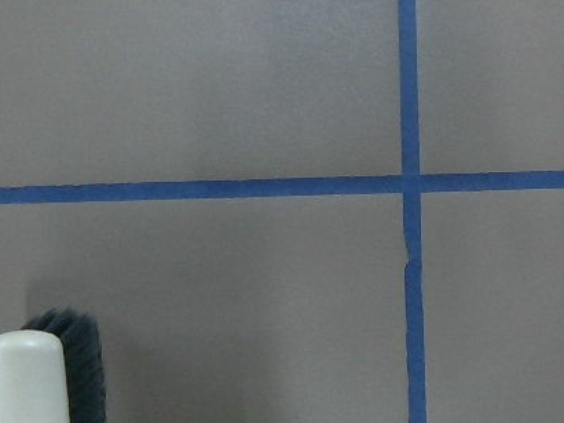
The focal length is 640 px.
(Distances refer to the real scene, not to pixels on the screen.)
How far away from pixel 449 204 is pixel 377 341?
86 mm

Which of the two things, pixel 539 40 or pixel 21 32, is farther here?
pixel 21 32

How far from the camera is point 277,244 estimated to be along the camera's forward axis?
359mm

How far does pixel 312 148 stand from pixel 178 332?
0.129 m

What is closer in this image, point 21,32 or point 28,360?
point 28,360

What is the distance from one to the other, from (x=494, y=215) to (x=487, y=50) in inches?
3.66

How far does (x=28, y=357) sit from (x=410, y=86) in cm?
24.5

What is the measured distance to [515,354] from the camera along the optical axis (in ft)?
1.127

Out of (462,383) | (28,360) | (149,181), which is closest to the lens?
(28,360)

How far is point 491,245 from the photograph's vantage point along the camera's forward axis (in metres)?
0.348

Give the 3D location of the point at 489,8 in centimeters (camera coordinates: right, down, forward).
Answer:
(11.7, -11.4, 35.5)

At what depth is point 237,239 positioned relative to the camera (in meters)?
0.362

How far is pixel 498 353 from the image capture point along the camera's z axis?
344 millimetres

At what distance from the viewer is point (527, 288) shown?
345 mm

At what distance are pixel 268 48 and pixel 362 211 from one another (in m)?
0.106

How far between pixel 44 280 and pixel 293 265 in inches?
5.59

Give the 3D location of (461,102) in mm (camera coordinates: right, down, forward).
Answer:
(101, -61, 354)

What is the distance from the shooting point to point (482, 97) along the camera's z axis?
353mm

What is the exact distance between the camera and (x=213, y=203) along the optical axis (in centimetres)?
36.4

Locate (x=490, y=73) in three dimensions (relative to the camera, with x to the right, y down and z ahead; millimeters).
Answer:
(117, -77, 353)

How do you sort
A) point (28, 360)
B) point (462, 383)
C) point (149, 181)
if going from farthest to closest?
point (149, 181), point (462, 383), point (28, 360)

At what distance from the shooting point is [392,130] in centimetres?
35.7

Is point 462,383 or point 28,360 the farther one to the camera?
point 462,383
